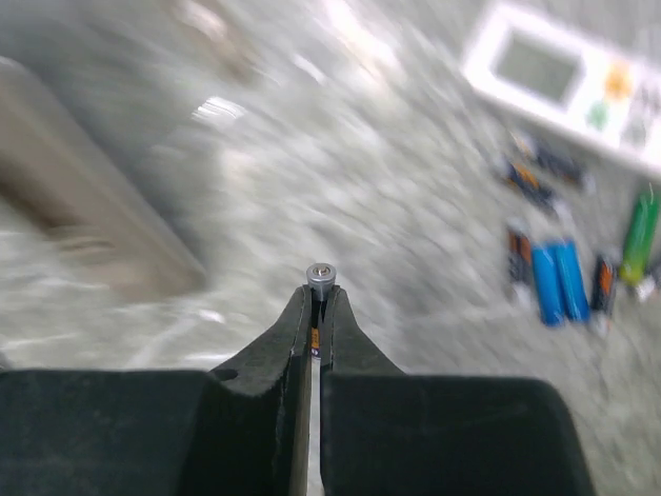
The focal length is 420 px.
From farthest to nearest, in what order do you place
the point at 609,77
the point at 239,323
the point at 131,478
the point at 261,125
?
the point at 239,323
the point at 261,125
the point at 609,77
the point at 131,478

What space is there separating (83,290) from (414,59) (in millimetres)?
221

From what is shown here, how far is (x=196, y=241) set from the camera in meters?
0.227

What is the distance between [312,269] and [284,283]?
0.090 meters

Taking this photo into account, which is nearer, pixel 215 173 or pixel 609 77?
pixel 609 77

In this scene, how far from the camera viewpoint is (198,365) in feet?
0.795

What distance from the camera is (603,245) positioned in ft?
0.670

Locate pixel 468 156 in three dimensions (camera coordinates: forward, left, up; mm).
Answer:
(203, -68, 45)

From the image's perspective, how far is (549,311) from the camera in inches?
8.07

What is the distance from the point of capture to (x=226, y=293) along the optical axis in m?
0.231

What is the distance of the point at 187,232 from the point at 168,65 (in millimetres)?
86

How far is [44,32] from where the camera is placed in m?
0.213

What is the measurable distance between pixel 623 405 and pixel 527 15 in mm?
205

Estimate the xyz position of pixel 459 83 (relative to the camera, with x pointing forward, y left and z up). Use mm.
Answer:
(197, -62, 79)

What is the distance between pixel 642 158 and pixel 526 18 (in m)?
0.079

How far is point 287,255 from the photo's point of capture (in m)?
0.223

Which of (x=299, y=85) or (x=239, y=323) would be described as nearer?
(x=299, y=85)

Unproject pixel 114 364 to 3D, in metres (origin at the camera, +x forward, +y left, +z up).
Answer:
(0.248, 0.130, -0.070)

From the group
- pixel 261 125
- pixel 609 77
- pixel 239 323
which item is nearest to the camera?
pixel 609 77

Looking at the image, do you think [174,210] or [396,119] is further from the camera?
[174,210]

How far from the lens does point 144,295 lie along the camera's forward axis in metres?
0.226

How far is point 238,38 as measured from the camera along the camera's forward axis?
0.203 meters
